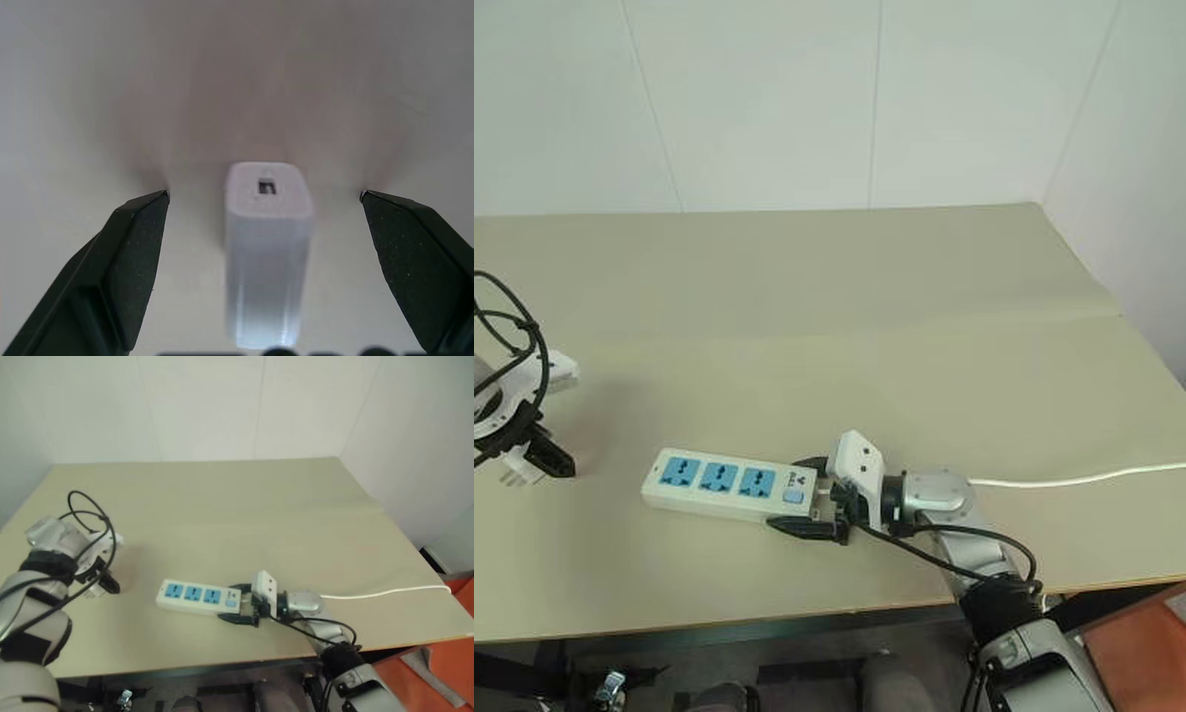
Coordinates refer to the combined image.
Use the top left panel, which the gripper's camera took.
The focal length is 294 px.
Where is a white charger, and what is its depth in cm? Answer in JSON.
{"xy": [267, 245], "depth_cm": 7.9}
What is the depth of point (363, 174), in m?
0.10
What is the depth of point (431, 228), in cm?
6.9
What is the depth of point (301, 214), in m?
0.08
